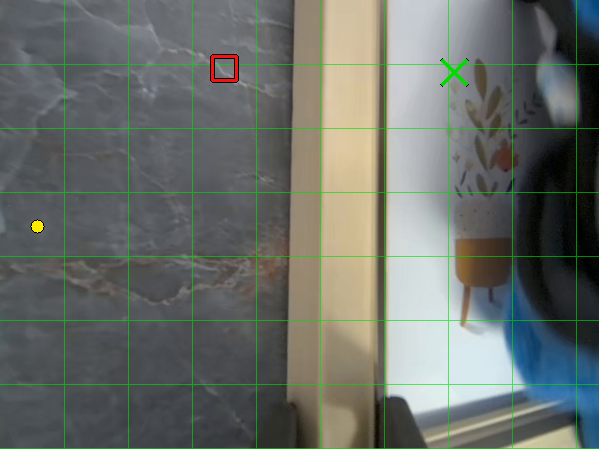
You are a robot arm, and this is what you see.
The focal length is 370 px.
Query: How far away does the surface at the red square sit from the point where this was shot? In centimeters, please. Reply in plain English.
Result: 10.1 cm.
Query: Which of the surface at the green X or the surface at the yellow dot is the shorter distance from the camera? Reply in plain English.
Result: The surface at the yellow dot is nearer the lens.
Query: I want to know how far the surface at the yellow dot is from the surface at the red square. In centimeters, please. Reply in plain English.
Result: Somewhere around 5.7 cm.
